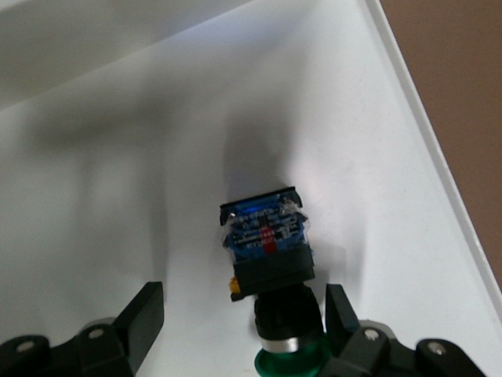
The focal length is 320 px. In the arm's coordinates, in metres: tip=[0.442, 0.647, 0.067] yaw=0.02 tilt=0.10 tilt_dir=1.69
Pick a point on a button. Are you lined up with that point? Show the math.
Button: at (270, 252)
Where the gripper would land: (247, 295)
Gap right in the picture ≈ 0.013 m
Gap up in the picture ≈ 0.029 m
Picture right, in the arm's axes = (cos(yaw), sin(yaw)) = (cos(0.02), sin(0.02)) = (1.000, 0.020)
Picture up, in the arm's axes = (-sin(yaw), cos(yaw)) = (-0.020, 1.000)
Move = gap right × picture right + gap up × picture up = 0.013 × (1.000, 0.020) + 0.029 × (-0.020, 1.000) = (0.012, 0.029) m
Goal = tip + move = (0.442, 0.647) + (0.012, 0.029) = (0.454, 0.676) m
Length of the move = √(0.012² + 0.029²) = 0.031 m
Lined up (within 0.02 m)? 0.031 ≥ 0.02, so no
